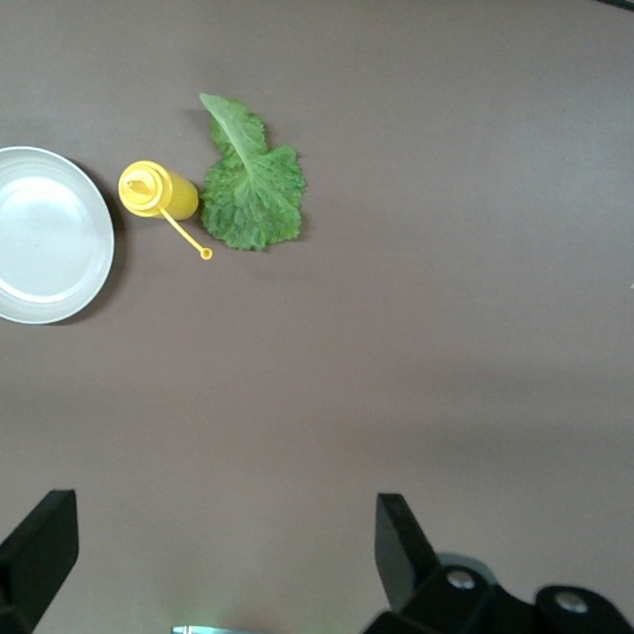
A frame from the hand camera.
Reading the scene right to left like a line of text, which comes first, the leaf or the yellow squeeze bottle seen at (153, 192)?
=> The leaf
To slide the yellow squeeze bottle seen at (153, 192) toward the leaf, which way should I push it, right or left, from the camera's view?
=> Right
